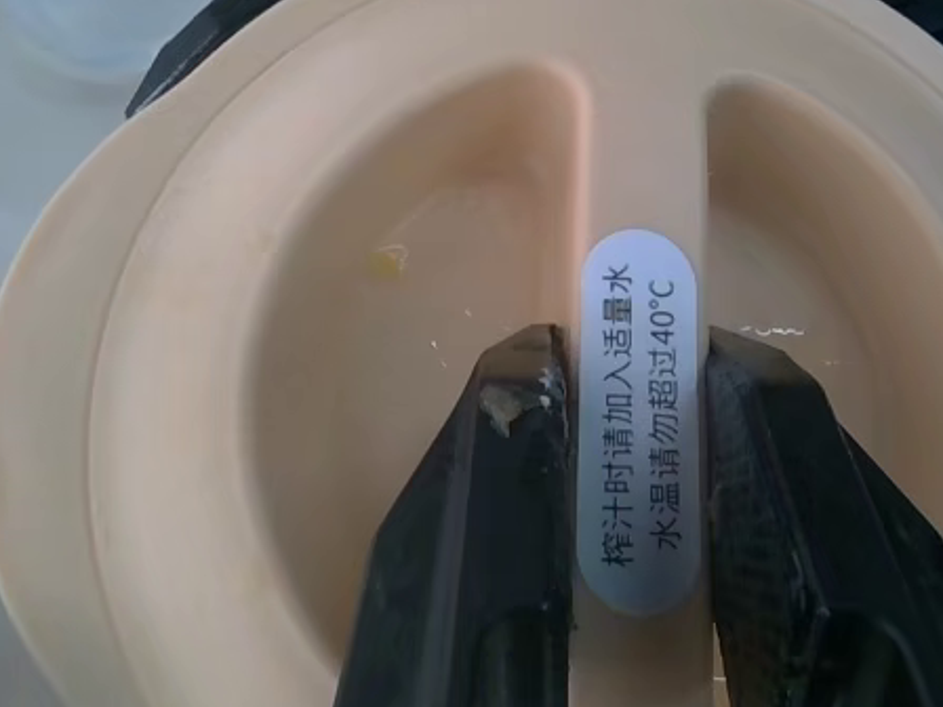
The physical length of the white label at (638,485) comes to roughly 1.7 inches.
The camera depth at the white label at (638,485) is 3.4 inches.
Width-wise, the white label at (638,485) comes in at 0.5 inches.
The distance between the lens and the lid at (249,308) is 3.9 inches.
